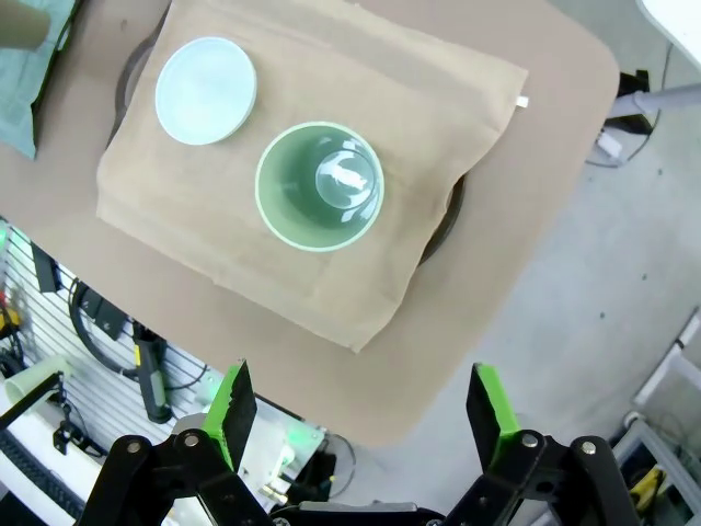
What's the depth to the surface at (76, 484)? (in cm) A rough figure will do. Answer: 73 centimeters
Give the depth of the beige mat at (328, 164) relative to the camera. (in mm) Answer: 404 millimeters
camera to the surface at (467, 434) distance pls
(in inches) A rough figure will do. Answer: 60 inches
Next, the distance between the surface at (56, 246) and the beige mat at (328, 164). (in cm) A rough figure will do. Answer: 43 centimeters
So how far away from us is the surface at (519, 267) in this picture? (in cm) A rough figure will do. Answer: 42 centimeters
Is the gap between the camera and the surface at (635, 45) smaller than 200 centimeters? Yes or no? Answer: Yes
